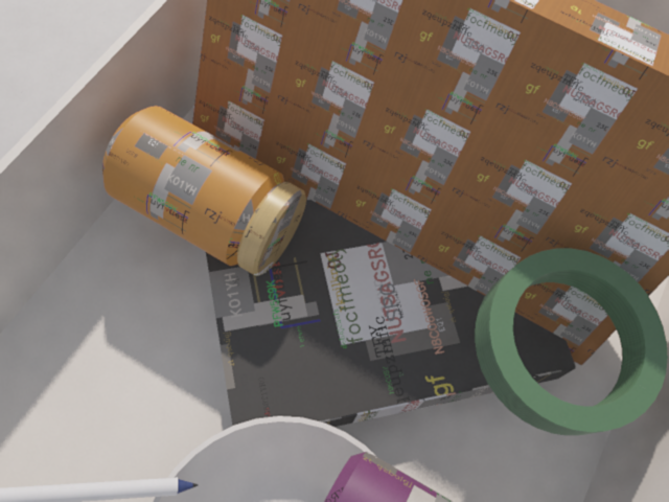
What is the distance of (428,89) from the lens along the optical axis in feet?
1.227

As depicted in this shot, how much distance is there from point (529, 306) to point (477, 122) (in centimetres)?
13.5

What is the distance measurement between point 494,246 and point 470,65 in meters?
0.120

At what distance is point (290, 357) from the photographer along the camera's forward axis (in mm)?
417

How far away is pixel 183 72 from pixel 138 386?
0.229m

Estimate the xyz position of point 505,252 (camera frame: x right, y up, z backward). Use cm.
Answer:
(10.9, -0.1, -41.6)

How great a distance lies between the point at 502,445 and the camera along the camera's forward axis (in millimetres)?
435

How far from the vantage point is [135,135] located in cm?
39.8

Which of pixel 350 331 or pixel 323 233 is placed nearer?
pixel 350 331

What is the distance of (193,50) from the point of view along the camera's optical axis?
1.586 feet

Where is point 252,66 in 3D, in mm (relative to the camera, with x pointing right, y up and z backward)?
(-53, 119, -420)

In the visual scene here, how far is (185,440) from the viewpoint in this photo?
1.383ft

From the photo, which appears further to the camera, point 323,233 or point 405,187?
point 323,233

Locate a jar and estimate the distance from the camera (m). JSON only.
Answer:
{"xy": [202, 189], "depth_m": 0.389}

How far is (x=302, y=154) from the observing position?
44.4cm

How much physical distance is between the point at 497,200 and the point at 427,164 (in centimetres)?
4.8

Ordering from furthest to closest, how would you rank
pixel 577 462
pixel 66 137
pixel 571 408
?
1. pixel 577 462
2. pixel 66 137
3. pixel 571 408

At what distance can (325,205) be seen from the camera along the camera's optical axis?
462 millimetres
